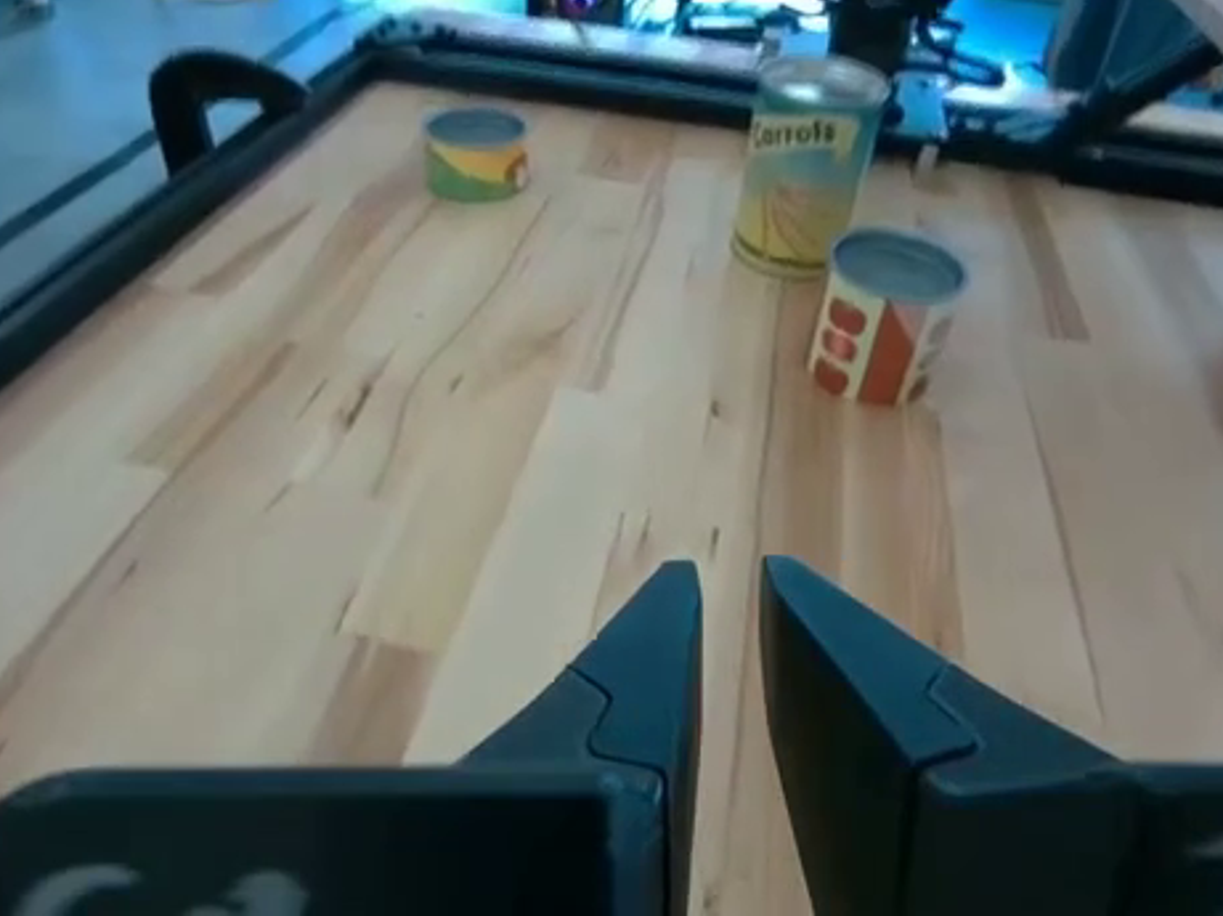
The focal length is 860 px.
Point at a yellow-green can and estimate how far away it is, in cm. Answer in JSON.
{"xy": [818, 107], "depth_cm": 41.7}
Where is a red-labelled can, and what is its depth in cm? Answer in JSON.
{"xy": [895, 277], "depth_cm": 38.1}
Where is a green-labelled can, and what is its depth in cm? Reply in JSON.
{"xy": [476, 150], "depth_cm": 50.2}
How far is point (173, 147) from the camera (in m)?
0.559
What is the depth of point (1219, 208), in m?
0.594
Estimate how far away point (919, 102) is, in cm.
61.7
